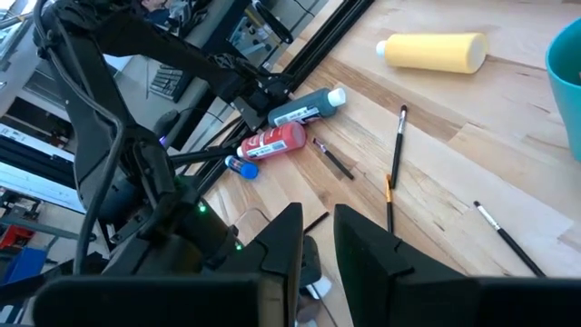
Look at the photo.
Operator: left or right: gripper position relative to the teal cup in the image? Answer in JSON.
Robot: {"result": "left"}
Operator: Would a person carrying the white cap at x=336, y=96 over to the yellow bottle have to move it toward the right or the left side of the photo? Answer in JSON.
Robot: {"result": "right"}
Operator: camera-relative depth of the teal cup versus the white cap at x=336, y=96: farther or closer? Answer in JSON.
Robot: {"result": "closer"}
Operator: To reach the yellow bottle, which is stationary, would the teal cup move closer to the camera or farther from the camera? Answer in JSON.
Robot: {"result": "farther"}
